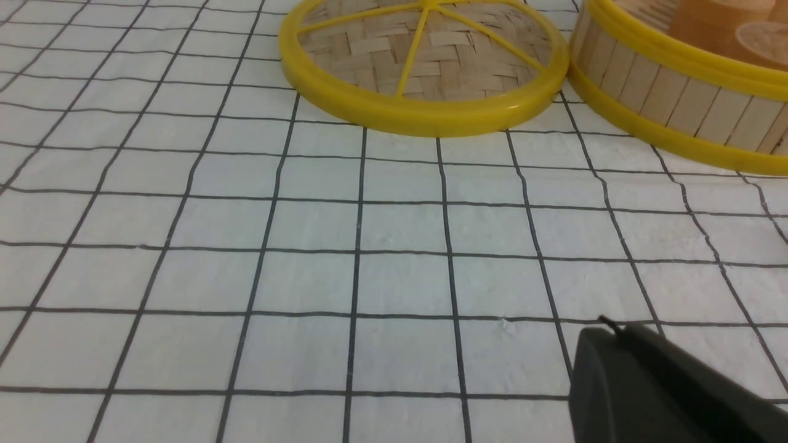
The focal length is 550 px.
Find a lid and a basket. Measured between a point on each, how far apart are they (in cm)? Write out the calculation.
Lid: at (424, 56), depth ≈ 38.3 cm
Basket: at (670, 91), depth ≈ 35.0 cm
Difference in the image plane ≈ 15.6 cm
Depth difference = 38.3 − 35.0 = 3.3 cm
Straight-line distance = √(difference in the image plane² + depth difference²) = √(15.6² + 3.3²) = 15.9 cm
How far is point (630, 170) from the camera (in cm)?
35.3
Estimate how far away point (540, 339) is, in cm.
25.6
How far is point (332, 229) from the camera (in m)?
0.298
